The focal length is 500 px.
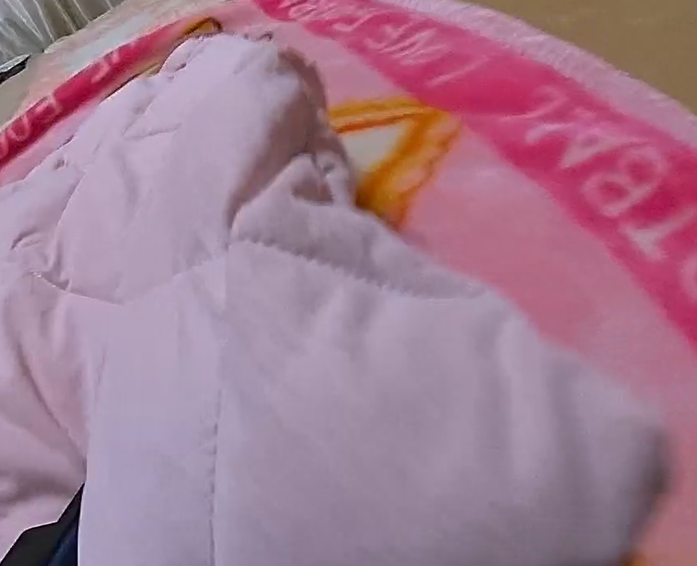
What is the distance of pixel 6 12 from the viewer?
5.811ft

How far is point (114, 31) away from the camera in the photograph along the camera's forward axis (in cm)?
97.0

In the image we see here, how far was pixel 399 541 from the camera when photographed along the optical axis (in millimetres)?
63

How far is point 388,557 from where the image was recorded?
62mm

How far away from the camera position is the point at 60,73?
0.887 m

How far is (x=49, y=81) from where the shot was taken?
35.08 inches

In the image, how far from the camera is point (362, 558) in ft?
0.204
